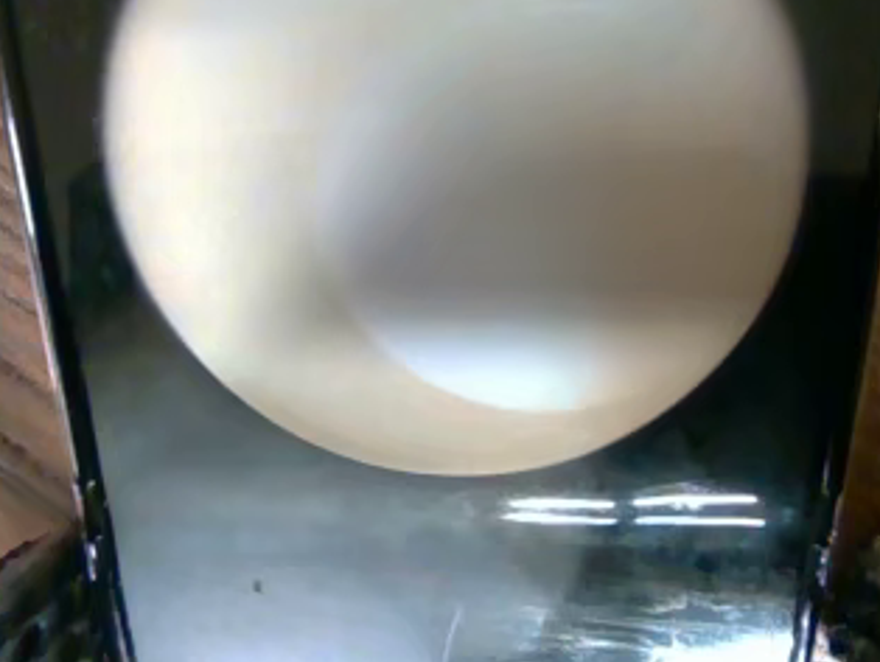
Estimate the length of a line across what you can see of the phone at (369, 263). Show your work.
Physical span ≈ 7.6 cm
Edges: (37, 263), (875, 263)
Span in the image = 875 − 37 = 838 px
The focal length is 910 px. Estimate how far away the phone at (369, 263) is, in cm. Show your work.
Distance from the camera = focal length × physical span ÷ span in the image = 910 × 7.6 ÷ 838 = 8.3 cm
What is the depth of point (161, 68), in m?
0.07
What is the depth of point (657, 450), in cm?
8.5
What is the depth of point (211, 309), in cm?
7.9
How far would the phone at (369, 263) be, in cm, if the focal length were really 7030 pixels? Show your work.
Distance from the camera = focal length × physical span ÷ span in the image = 7030 × 7.6 ÷ 838 = 63.8 cm
